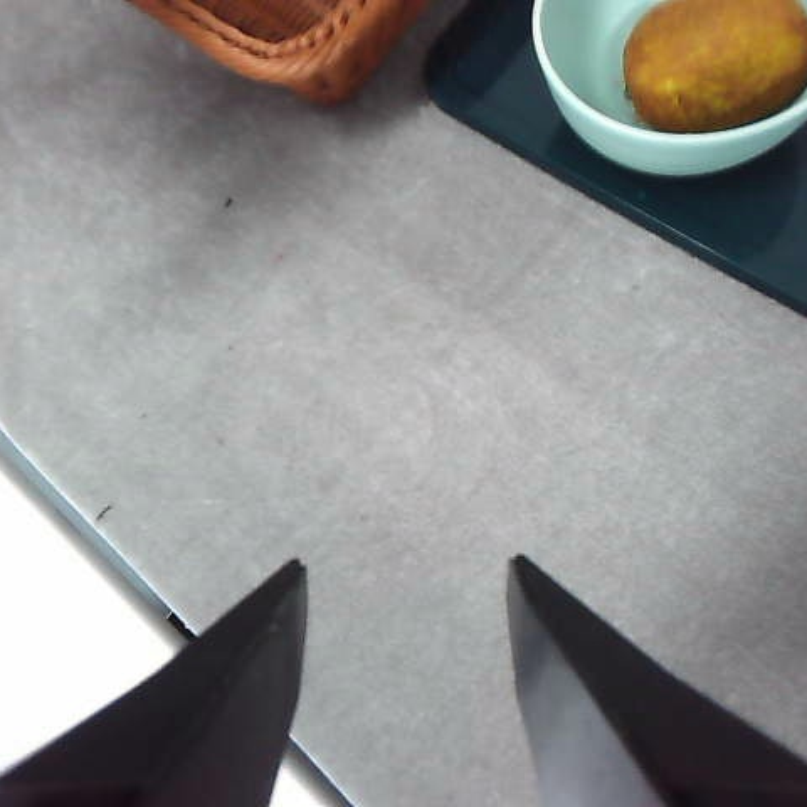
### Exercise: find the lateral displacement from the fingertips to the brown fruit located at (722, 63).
Right: 118 mm.

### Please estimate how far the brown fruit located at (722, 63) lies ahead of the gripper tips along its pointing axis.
205 mm.

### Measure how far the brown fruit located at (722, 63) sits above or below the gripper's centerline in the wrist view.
Up: 87 mm.

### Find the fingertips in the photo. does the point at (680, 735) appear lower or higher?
Lower.

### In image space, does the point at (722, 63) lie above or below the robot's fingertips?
Above.

